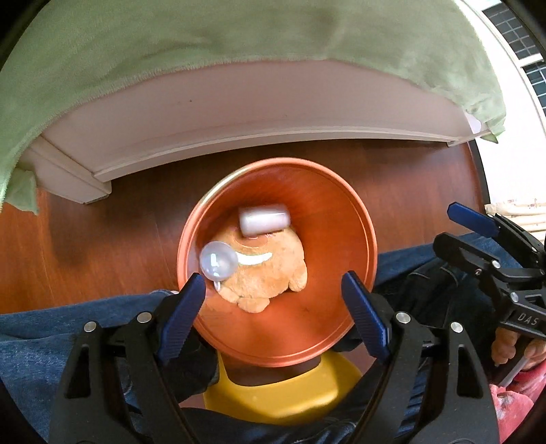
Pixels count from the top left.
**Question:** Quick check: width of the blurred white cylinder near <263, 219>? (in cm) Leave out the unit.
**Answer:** 4.8

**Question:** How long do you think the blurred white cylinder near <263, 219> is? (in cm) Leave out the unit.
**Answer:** 8.6

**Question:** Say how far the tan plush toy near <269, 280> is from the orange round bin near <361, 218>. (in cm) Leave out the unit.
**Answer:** 18.8

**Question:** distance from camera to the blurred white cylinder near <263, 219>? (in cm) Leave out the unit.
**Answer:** 34.4

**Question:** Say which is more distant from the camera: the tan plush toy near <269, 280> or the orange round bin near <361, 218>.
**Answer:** tan plush toy

